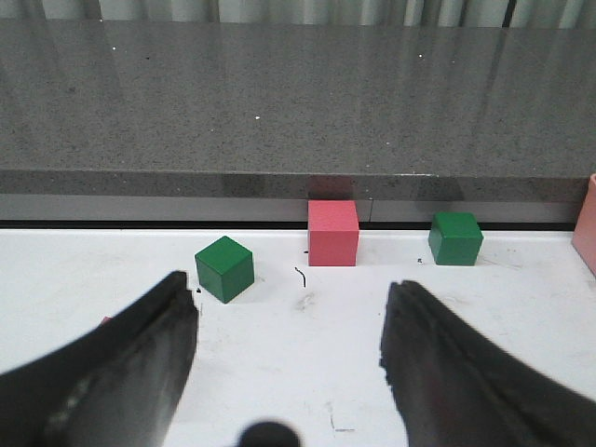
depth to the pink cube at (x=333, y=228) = 54 centimeters
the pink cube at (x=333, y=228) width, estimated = 6 centimeters
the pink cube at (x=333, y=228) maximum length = 8 centimeters
